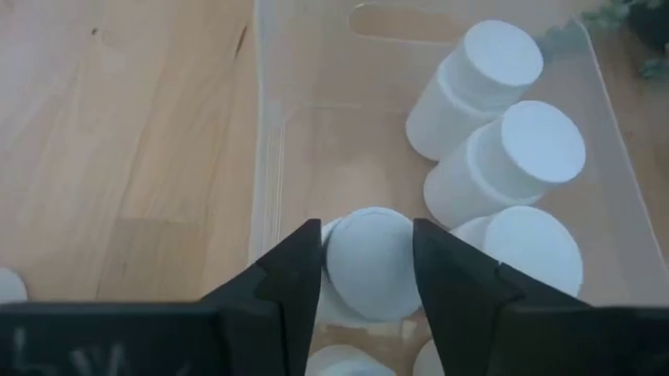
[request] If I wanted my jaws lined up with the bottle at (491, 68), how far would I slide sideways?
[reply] Right by 51 millimeters
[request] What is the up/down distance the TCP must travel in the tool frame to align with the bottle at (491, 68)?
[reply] Up by 53 millimeters
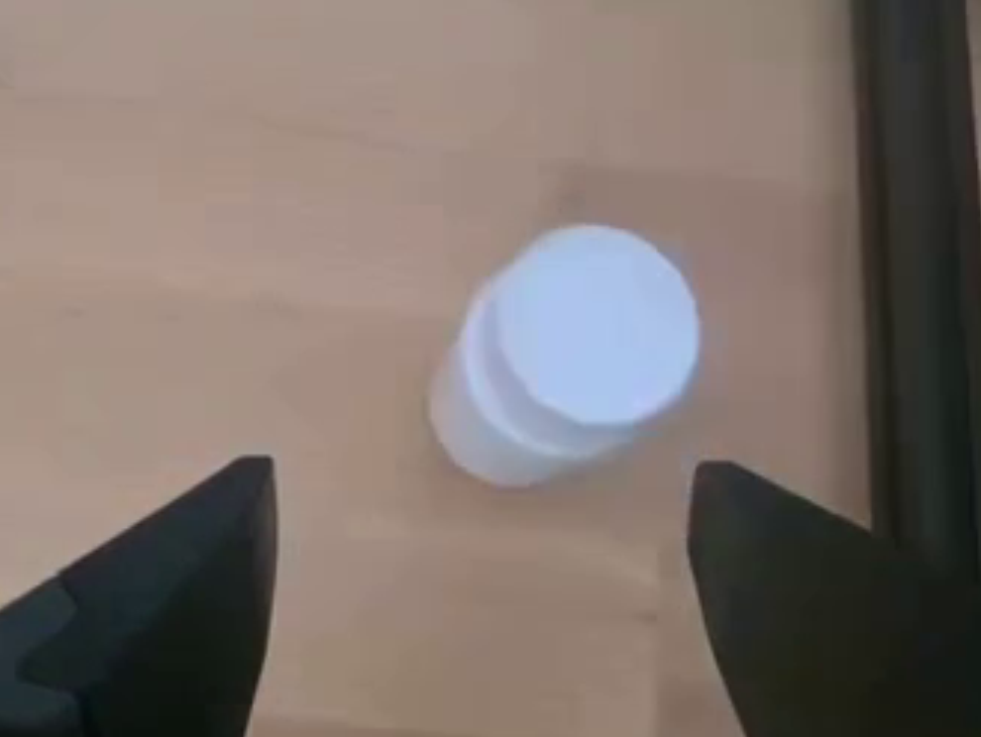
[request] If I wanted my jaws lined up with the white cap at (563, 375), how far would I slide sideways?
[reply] Right by 18 millimeters
